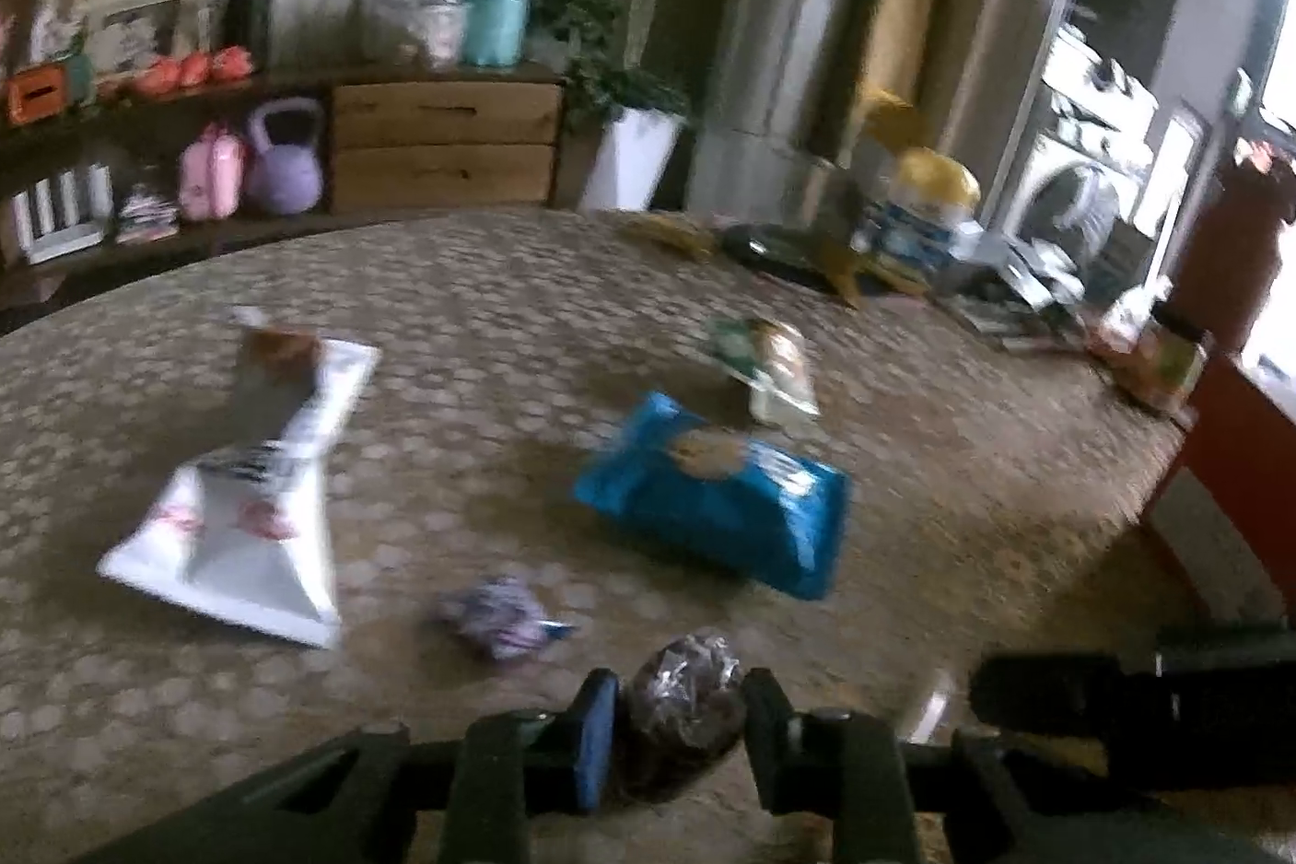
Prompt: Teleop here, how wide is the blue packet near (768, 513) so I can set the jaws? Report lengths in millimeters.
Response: That'd be about 44 millimeters.

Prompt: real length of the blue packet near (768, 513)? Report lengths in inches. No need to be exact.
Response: I'd put the blue packet near (768, 513) at 3 inches.

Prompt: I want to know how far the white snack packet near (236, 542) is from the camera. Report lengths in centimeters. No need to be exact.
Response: Depth: 17 centimeters.

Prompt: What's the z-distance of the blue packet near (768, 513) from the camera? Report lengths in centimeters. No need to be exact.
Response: The camera is 22 centimeters from the blue packet near (768, 513).

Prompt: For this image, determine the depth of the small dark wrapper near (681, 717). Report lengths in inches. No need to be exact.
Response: About 5 inches from the camera.

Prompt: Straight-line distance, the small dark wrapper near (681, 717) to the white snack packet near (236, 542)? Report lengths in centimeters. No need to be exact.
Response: My estimate is 14 centimeters.

